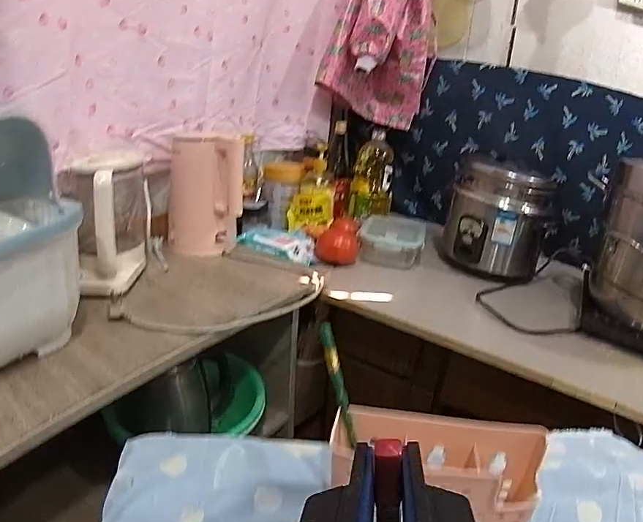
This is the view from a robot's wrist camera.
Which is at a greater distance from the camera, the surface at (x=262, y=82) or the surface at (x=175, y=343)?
The surface at (x=262, y=82).
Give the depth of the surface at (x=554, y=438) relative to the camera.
538 mm.
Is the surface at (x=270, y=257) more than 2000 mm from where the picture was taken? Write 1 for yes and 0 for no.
0
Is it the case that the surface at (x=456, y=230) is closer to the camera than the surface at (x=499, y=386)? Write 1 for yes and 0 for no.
0
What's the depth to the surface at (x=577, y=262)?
1139 mm.
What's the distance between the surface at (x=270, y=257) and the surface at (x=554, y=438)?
636 mm.
